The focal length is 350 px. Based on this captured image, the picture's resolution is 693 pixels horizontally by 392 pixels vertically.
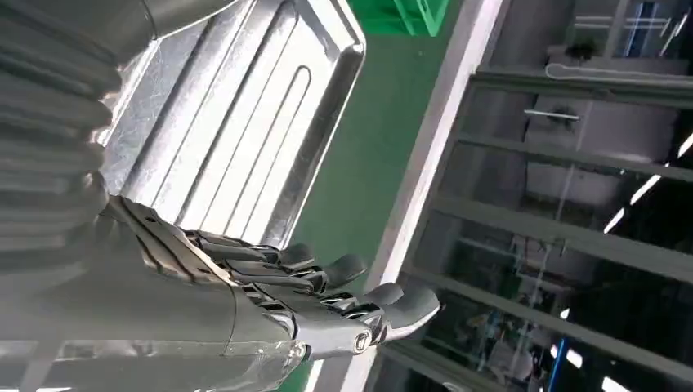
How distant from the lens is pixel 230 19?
24.7cm

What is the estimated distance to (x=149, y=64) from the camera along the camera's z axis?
0.691ft

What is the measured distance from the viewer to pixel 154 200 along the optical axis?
0.759 ft

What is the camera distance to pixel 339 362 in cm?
248.7
